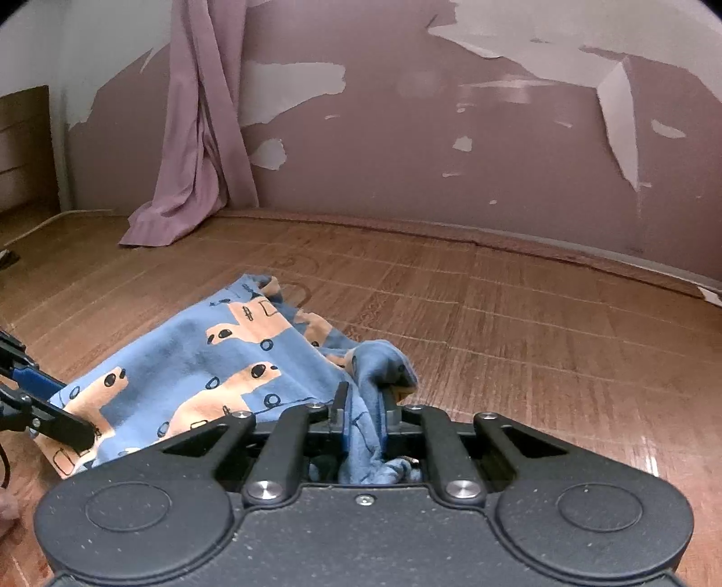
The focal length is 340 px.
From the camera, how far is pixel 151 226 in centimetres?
44.5

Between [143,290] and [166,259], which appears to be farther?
[166,259]

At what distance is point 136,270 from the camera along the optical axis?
373mm

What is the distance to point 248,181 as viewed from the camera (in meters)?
0.554

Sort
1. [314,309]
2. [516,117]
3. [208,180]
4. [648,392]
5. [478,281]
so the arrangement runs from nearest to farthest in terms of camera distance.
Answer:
[648,392]
[314,309]
[478,281]
[516,117]
[208,180]

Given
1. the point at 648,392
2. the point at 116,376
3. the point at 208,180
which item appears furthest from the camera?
the point at 208,180

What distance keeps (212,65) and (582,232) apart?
0.661 metres

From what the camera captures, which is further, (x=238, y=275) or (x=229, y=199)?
(x=229, y=199)

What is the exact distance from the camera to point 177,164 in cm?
49.4

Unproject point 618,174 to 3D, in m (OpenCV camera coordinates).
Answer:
(0.368, -0.204, 0.359)

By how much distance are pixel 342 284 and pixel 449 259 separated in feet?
0.431

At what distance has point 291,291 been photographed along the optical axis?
314 millimetres

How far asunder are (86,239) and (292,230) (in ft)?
1.636

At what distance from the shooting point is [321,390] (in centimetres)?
15.1

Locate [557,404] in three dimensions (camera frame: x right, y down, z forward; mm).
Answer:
(122, 58, 186)

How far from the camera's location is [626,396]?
0.183 m

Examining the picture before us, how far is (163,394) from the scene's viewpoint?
0.496ft

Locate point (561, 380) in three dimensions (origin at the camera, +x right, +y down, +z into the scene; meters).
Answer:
(0.136, 0.047, 0.204)

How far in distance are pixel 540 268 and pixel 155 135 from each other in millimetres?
859

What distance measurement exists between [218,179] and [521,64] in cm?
53.7

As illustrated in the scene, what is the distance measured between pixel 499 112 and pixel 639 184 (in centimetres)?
23.9

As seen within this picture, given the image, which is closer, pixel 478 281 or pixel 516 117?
pixel 478 281

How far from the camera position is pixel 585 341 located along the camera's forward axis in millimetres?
241
